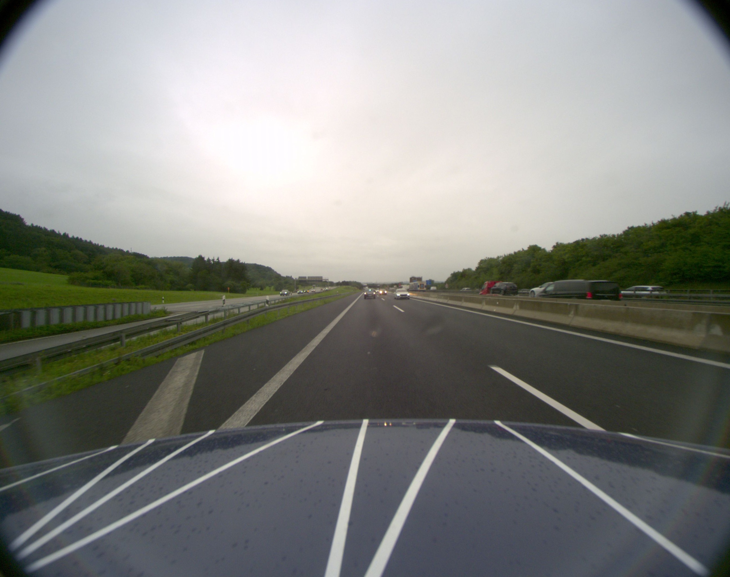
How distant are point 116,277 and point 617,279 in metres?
97.4

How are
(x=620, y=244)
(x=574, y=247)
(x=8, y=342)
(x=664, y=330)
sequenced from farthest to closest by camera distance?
(x=574, y=247)
(x=620, y=244)
(x=8, y=342)
(x=664, y=330)

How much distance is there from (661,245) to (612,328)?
183 ft

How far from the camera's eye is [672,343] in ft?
19.7

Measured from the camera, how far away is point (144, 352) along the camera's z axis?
265 inches

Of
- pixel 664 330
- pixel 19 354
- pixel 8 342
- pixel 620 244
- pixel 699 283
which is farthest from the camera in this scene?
pixel 620 244

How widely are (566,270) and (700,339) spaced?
6893 centimetres

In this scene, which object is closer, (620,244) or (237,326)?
(237,326)

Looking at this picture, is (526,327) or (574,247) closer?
(526,327)

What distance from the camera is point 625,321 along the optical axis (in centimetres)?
725

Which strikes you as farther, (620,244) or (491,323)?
(620,244)

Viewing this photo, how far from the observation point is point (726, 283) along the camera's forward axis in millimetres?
31900

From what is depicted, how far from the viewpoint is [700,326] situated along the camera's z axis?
562cm

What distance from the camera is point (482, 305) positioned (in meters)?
16.3

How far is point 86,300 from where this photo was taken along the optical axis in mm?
29193

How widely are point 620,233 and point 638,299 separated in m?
58.3

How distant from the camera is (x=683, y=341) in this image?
5.87 metres

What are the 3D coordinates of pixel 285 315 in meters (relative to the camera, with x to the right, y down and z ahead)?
(-5.22, 1.56, 16.55)

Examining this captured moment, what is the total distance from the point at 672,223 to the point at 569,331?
188ft

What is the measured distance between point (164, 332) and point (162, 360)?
10.8ft

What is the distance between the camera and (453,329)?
996 centimetres

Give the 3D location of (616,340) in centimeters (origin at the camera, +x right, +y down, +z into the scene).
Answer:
(703, 139, 722)

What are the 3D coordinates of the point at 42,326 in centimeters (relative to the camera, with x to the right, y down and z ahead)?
(-1281, 138, 1013)
